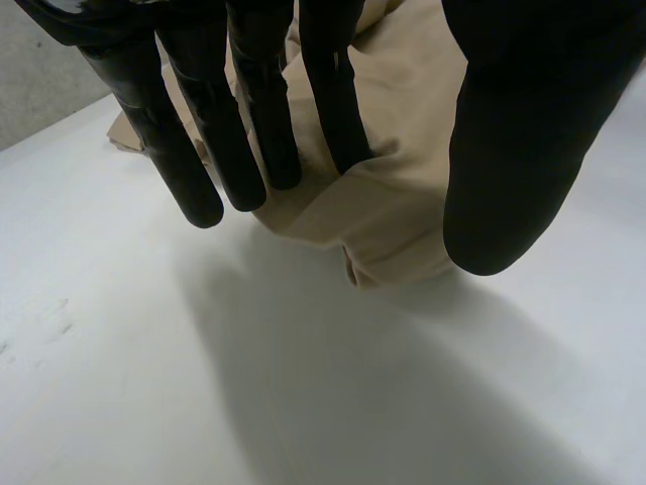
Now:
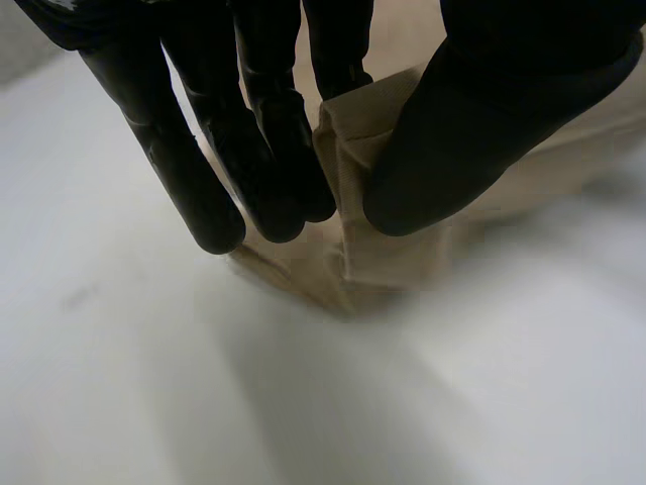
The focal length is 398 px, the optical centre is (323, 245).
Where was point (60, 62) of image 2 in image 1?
[83, 110]
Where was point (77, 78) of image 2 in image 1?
[93, 121]
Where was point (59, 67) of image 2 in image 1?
[81, 114]
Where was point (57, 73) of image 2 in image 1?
[77, 119]
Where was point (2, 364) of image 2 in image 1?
out of view
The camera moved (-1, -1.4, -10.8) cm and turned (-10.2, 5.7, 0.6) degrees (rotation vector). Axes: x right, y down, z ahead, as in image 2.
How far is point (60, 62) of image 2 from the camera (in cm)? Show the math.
In image 1: (83, 110)
Lens distortion: small
Without the rotation = (83, 110) rotated by (10.2, -5.7, -0.6) degrees = (-1, 14)
Disparity in x = -1 − 60 = -61 px
Pixels from centre = -1 − 323 = -324 px
Depth = (focal length × move right − pixels from centre × move ahead) ÷ disparity = (398 × (-1) − (-324) × (-10.8)) ÷ (-61) = (-398 − 3499.2) ÷ (-61) = -3897.2 ÷ (-61) = 63.9 cm
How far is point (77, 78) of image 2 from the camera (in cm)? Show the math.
In image 1: (93, 121)
Lens distortion: small
Without the rotation = (93, 121) rotated by (10.2, -5.7, -0.6) degrees = (13, 29)
Disparity in x = 13 − 77 = -64 px
Pixels from centre = 13 − 323 = -310 px
Depth = (focal length × move right − pixels from centre × move ahead) ÷ disparity = (398 × (-1) − (-310) × (-10.8)) ÷ (-64) = (-398 − 3348) ÷ (-64) = -3746 ÷ (-64) = 58.5 cm
